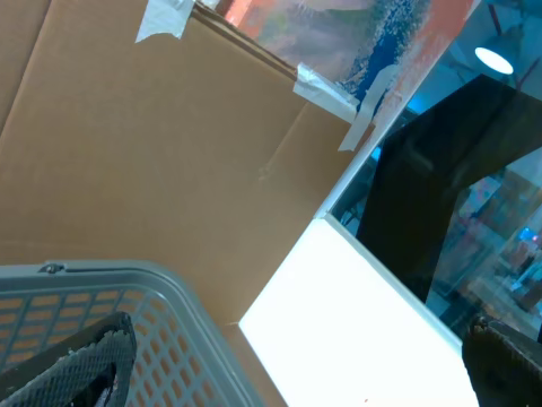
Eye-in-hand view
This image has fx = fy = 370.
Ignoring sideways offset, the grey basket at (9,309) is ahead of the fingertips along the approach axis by 0.23 m.
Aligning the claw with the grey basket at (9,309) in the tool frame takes 0.31 m left and 0.20 m down.
